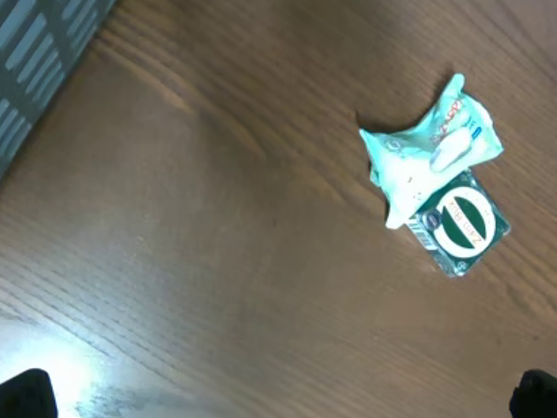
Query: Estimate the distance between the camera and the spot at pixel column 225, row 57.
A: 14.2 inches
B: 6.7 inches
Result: A
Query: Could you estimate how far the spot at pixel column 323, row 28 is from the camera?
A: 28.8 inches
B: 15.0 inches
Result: B
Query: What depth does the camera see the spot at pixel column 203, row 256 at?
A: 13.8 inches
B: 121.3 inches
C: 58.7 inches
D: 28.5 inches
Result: A
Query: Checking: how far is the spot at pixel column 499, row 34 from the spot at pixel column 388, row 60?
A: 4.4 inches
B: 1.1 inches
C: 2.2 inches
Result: A
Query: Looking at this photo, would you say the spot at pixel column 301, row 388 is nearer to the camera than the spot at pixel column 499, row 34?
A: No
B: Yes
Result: B
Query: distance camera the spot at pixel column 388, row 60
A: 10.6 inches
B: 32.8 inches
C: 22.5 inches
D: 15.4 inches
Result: D
